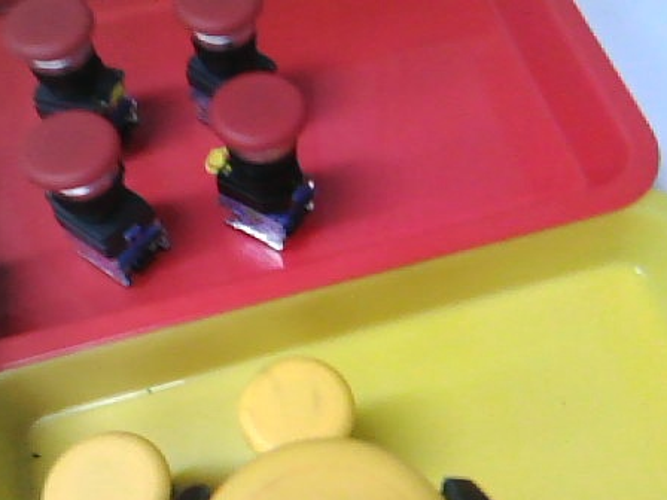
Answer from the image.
**Determine whether the red button @ <256, 112> is wider than 3 inches. Reply YES or NO.**
NO.

**For the red tray @ <474, 122> and the yellow tray @ <597, 368>, whose distance to the camera is larger?**
The red tray.

